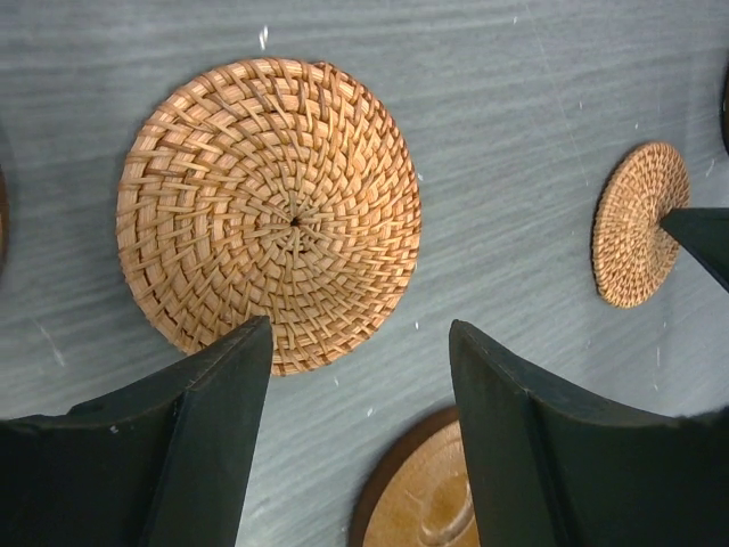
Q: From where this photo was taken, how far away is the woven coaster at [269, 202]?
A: 14.3 centimeters
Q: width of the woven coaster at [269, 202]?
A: 10.2 centimeters
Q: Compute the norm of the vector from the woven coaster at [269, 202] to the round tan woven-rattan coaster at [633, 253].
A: 22.6 centimeters
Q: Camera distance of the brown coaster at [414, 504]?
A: 20.8 centimeters
